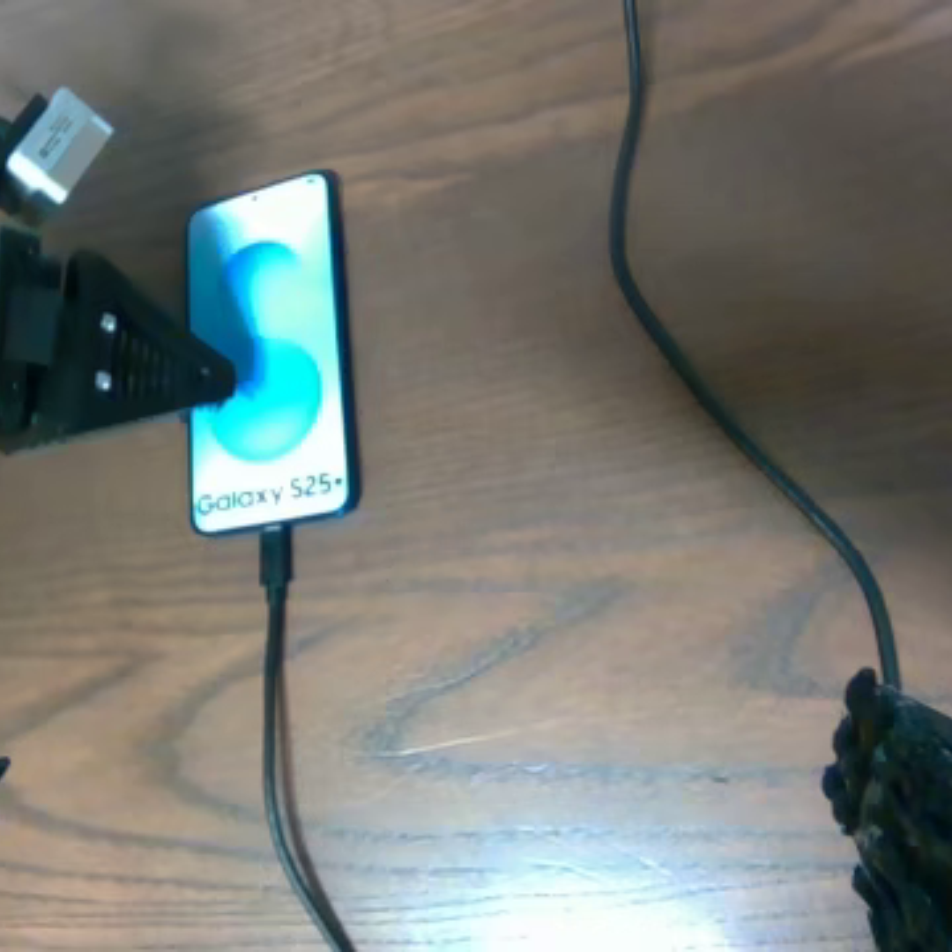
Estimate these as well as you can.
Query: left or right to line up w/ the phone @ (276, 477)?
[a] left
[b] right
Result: a
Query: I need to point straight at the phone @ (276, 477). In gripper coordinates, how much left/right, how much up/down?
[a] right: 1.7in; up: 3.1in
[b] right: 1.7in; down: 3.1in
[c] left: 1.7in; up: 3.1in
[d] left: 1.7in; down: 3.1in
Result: d
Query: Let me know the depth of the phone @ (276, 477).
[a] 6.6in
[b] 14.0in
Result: b
